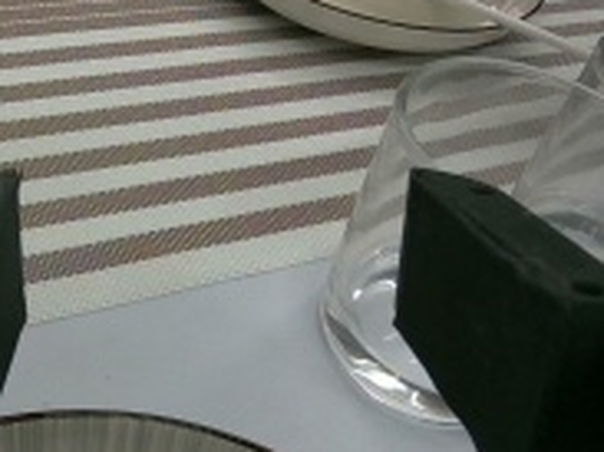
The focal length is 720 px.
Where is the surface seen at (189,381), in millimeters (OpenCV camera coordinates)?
(-33, 45, 212)

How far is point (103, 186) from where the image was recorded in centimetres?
25.3

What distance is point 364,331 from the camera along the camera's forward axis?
215mm

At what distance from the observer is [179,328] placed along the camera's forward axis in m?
0.223

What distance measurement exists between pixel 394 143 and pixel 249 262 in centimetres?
8.5

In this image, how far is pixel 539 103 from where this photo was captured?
0.222 meters

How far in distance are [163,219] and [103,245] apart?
0.025 meters

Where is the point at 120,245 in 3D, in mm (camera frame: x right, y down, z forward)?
(-61, 7, 237)

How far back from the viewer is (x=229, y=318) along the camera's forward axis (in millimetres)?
231

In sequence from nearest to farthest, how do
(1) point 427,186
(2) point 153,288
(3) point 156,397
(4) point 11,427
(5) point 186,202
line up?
(1) point 427,186 < (4) point 11,427 < (3) point 156,397 < (2) point 153,288 < (5) point 186,202

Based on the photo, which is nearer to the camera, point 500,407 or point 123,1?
point 500,407

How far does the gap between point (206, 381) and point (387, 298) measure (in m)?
0.058

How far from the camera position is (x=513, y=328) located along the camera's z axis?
0.277 feet

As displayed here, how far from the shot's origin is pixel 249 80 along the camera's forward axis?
321 mm

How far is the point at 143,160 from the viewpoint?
0.879ft

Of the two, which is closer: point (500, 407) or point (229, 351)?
point (500, 407)

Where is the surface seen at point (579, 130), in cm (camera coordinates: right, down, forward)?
(7.6, -2.8, 22.0)

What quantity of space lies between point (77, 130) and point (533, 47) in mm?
258

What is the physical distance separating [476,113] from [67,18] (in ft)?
0.649

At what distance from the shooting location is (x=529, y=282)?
82 millimetres

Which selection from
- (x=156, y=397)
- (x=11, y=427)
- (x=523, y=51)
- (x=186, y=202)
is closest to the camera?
(x=11, y=427)

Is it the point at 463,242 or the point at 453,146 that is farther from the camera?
the point at 453,146

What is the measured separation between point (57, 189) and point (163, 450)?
123 millimetres
